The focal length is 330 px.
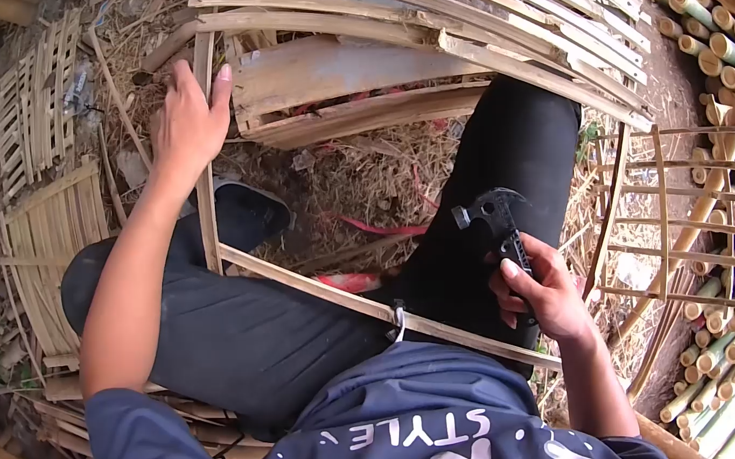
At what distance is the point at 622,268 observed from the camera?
83.7 cm

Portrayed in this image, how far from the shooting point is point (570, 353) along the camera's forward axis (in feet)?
0.991

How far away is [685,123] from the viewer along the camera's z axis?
795 mm

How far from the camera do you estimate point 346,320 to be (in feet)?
1.347

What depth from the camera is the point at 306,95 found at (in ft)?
1.248

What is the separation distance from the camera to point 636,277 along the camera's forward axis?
33.19 inches

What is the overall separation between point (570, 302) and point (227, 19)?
17.72 inches

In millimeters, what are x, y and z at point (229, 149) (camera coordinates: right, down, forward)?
(-323, -187, 710)

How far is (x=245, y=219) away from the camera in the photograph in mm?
569

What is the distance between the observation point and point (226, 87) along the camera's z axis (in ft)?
1.019

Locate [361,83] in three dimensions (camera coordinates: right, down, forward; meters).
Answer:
(-0.008, -0.180, 0.381)

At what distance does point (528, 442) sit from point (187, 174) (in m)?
0.385

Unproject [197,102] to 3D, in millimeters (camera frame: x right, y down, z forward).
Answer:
(-177, -132, 293)

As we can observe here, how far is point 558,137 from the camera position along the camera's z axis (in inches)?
11.75

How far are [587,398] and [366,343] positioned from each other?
282mm

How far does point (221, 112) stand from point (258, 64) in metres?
0.105
